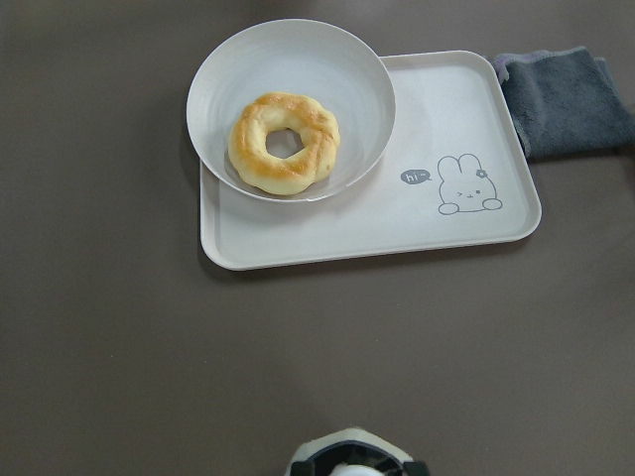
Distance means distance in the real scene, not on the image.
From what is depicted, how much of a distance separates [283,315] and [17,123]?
0.342m

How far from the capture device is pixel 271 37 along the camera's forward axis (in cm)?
46.8

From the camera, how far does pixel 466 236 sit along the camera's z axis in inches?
16.28

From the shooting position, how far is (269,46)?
471mm

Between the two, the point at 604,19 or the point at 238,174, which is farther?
the point at 604,19

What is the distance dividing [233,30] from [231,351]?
1.169 feet

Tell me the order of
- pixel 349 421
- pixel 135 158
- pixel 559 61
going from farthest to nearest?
1. pixel 559 61
2. pixel 135 158
3. pixel 349 421

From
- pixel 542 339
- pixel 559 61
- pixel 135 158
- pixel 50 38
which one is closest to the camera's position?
pixel 542 339

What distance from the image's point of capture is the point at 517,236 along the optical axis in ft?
1.327

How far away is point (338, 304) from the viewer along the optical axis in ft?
1.283

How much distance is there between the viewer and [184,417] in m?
0.357

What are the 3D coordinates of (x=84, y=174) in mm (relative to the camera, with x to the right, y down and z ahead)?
(-226, -61, 443)

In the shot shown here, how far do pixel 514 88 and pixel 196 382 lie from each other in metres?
0.408

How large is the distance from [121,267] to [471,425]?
320 mm

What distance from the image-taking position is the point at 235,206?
1.399 feet

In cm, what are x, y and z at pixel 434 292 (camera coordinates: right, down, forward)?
(9.9, 4.8, 39.5)

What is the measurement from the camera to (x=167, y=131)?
46.3 cm

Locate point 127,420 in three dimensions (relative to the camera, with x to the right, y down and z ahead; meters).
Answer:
(-0.148, 0.143, 0.356)

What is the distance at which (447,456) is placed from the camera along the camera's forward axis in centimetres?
34.5

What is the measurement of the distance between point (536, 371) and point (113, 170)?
41.9cm

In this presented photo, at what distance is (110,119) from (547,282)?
0.446 metres

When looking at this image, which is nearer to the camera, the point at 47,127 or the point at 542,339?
the point at 542,339

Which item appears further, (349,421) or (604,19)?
(604,19)
